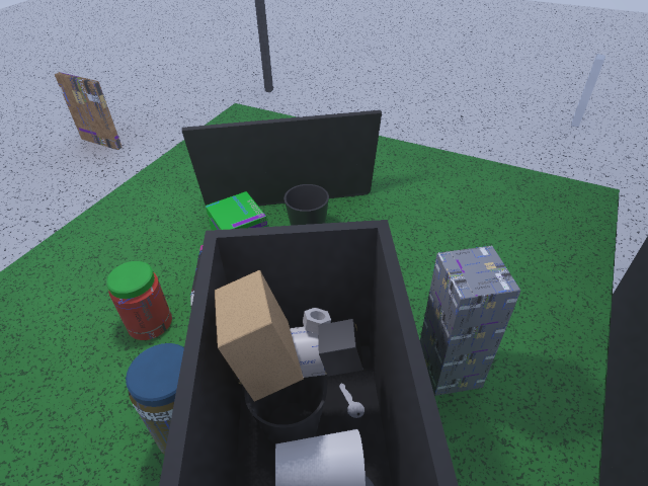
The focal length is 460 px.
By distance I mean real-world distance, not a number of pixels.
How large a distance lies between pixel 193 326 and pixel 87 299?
40.9 centimetres

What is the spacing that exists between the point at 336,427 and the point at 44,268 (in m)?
0.563

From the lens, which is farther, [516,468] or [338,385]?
[338,385]

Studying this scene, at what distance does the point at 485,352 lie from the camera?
0.545m

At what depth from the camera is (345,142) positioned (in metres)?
0.788

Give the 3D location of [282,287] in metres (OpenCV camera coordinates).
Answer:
(-0.049, 0.053, 0.558)

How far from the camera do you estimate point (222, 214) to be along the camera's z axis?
66.9 centimetres

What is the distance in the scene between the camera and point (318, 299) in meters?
0.577

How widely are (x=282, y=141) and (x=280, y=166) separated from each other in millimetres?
59

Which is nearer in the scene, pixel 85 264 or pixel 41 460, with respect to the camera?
pixel 41 460

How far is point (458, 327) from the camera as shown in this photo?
0.500 m

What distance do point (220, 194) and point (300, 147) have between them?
0.593 feet

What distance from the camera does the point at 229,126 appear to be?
725 mm

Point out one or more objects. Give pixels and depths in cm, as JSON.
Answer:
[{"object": "nut", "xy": [315, 319], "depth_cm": 47.8}, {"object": "box", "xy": [466, 317], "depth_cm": 49.0}, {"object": "laptop", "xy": [285, 156], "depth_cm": 79.5}, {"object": "block", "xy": [339, 347], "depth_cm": 42.8}]

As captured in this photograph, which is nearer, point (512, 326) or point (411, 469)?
point (411, 469)

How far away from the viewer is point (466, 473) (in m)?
0.525

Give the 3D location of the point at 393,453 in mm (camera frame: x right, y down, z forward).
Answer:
(74, 223, 494)

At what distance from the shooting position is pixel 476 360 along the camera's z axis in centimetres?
55.4
